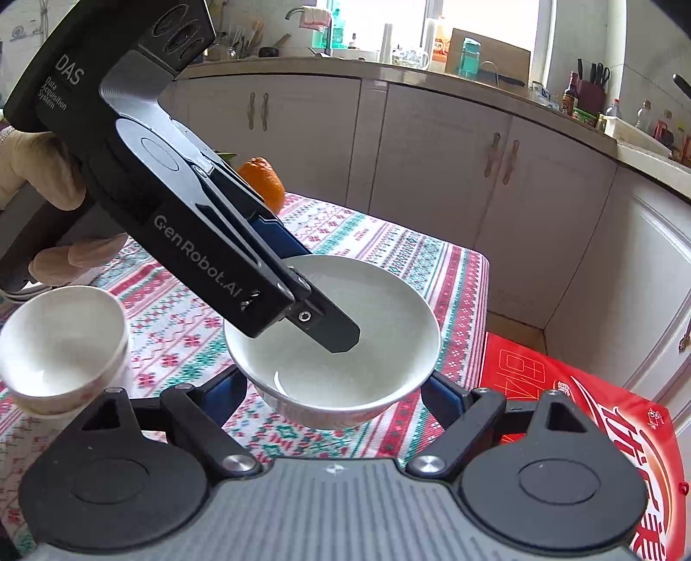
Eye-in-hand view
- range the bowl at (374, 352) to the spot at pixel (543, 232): 96.2 cm
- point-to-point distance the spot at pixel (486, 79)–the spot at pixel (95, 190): 138.0 cm
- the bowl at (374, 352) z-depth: 17.1 cm
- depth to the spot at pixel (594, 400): 25.2 cm
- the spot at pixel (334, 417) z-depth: 10.6 cm
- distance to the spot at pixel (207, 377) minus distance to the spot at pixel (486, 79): -71.7 cm
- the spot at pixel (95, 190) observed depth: 6.7 cm
